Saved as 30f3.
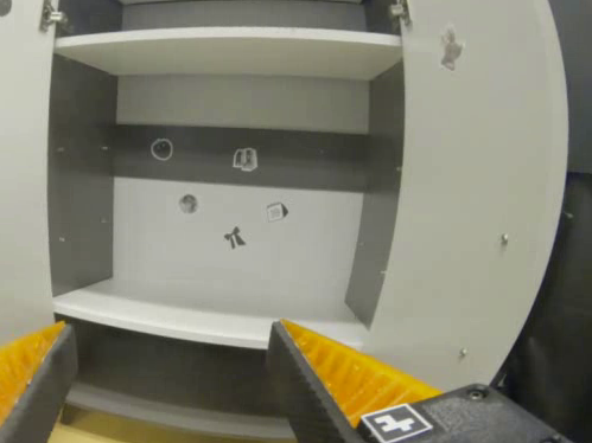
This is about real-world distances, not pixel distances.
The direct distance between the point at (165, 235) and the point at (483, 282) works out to 69.1 cm.
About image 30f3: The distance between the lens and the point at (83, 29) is 47.8 cm.
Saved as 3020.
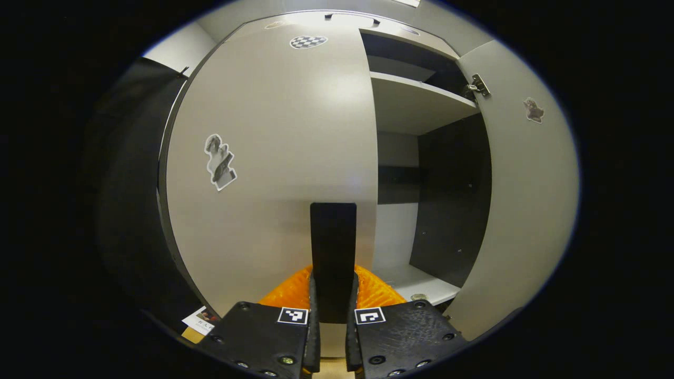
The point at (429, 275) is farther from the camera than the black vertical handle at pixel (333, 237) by 24.0 cm.
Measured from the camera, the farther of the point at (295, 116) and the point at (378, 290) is the point at (295, 116).
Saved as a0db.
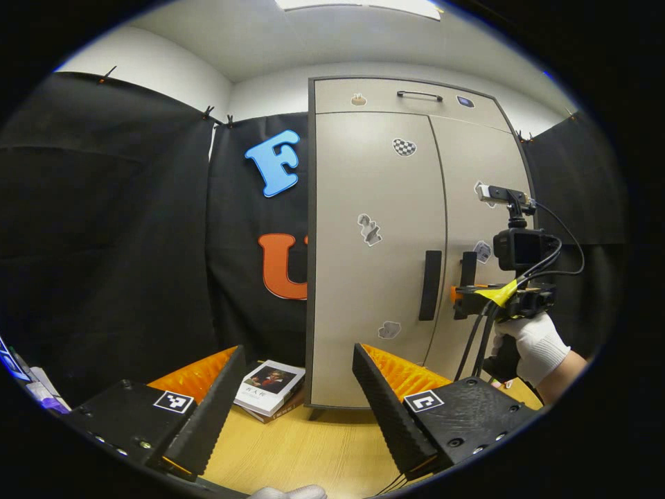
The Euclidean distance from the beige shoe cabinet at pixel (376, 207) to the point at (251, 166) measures 78.4 cm.
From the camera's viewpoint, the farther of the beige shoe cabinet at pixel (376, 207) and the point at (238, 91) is the point at (238, 91).
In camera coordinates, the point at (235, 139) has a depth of 92.2 cm.
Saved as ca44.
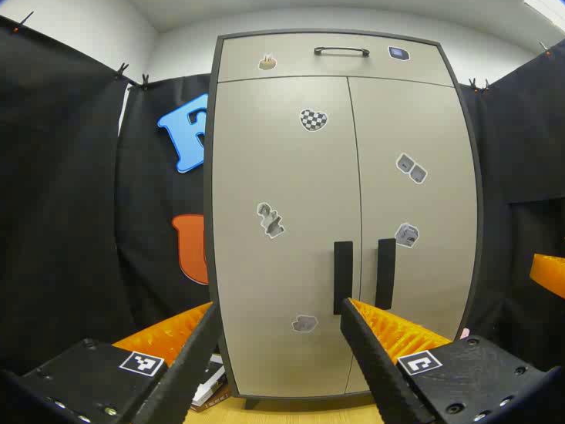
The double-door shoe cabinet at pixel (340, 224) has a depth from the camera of 40.1 cm.
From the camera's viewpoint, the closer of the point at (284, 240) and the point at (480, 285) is the point at (284, 240).
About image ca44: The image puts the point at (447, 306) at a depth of 39.9 cm.
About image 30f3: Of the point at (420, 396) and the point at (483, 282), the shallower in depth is the point at (420, 396).
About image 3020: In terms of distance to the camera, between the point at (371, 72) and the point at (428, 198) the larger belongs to the point at (428, 198).
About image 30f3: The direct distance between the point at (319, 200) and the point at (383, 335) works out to 40.3 cm.
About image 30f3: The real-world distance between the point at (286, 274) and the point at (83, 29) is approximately 68.5 cm.
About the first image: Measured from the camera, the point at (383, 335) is 45.5 cm away.
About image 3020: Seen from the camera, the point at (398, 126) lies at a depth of 37.4 cm.
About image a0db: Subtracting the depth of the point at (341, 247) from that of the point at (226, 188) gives 51.8 cm.
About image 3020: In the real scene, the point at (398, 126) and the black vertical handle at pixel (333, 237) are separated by 37.9 cm, point to point.
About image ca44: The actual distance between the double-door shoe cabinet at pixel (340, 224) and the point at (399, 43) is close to 48.4 cm.
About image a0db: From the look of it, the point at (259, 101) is 108.0 cm from the camera.
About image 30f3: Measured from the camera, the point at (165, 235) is 79.7 cm away.
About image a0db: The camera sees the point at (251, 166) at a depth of 92.6 cm.
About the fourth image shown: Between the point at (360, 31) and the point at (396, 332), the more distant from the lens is the point at (360, 31).
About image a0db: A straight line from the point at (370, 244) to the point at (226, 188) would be 83.4 cm long.
